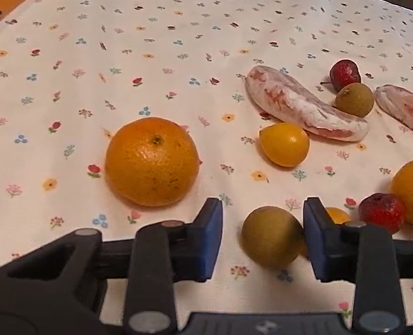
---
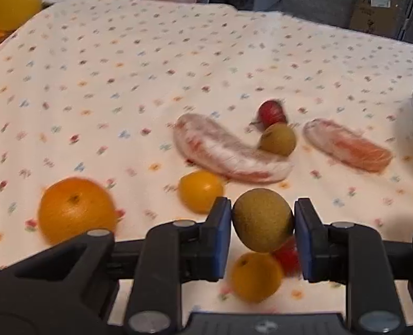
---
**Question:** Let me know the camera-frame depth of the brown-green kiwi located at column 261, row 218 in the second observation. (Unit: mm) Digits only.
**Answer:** 139

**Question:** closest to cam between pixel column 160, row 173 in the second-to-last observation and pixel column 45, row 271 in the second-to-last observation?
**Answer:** pixel column 45, row 271 in the second-to-last observation

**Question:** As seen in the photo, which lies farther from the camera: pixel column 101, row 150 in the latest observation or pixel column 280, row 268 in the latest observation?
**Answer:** pixel column 101, row 150 in the latest observation

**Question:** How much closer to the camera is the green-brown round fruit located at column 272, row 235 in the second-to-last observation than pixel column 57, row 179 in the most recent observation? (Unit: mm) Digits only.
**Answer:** 80

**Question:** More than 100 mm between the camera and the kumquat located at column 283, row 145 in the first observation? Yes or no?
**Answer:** yes

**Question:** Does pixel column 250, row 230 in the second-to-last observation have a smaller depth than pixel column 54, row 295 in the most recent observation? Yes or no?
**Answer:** no

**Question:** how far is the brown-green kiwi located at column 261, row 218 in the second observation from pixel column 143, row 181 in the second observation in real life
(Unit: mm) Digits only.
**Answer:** 128

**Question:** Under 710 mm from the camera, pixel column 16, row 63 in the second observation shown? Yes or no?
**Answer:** yes

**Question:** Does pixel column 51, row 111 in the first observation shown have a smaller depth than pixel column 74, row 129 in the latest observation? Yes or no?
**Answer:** yes

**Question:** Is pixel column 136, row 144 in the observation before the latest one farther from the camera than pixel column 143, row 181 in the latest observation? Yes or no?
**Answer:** no

